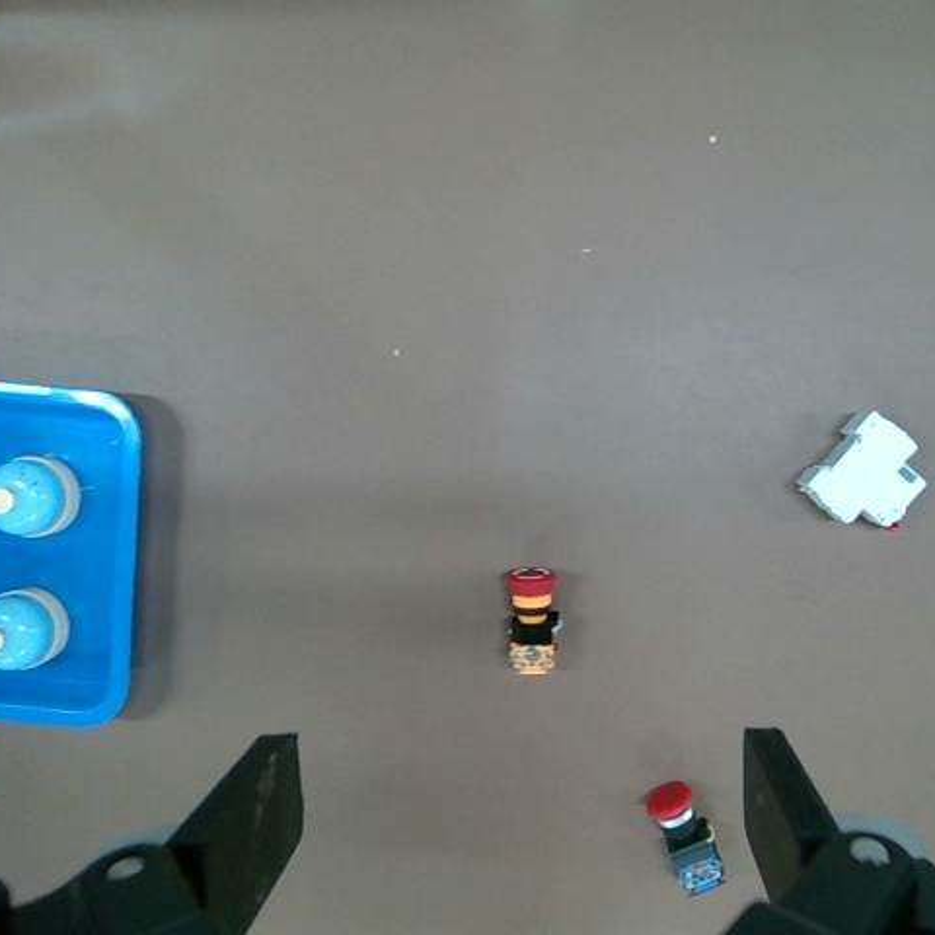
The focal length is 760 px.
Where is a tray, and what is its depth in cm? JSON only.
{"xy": [88, 429], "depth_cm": 59.6}
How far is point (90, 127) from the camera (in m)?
0.59
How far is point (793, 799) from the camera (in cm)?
12.0
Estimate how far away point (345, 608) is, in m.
0.60
